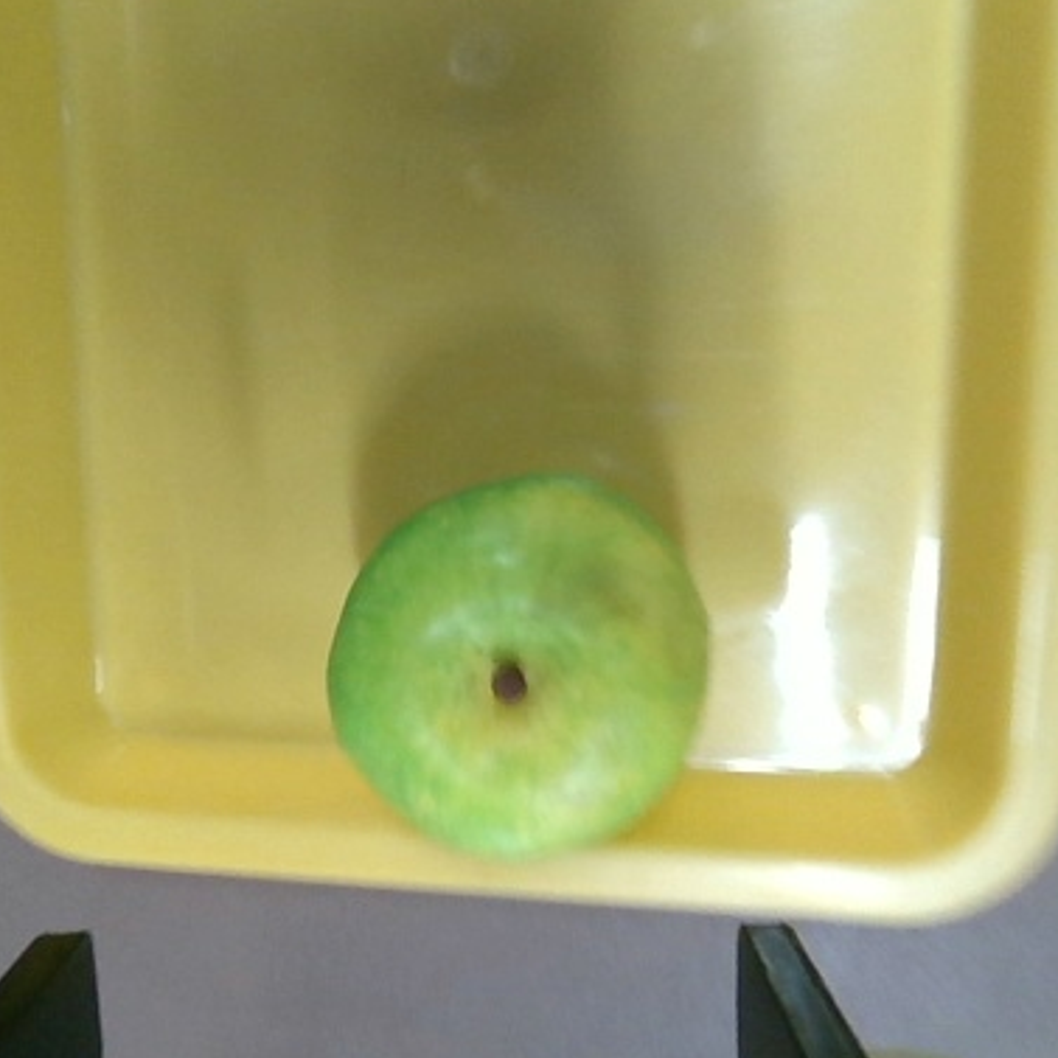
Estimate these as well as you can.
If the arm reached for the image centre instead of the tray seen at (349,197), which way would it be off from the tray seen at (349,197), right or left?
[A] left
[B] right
[B] right
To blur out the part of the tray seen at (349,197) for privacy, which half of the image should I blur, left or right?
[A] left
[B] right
[A] left
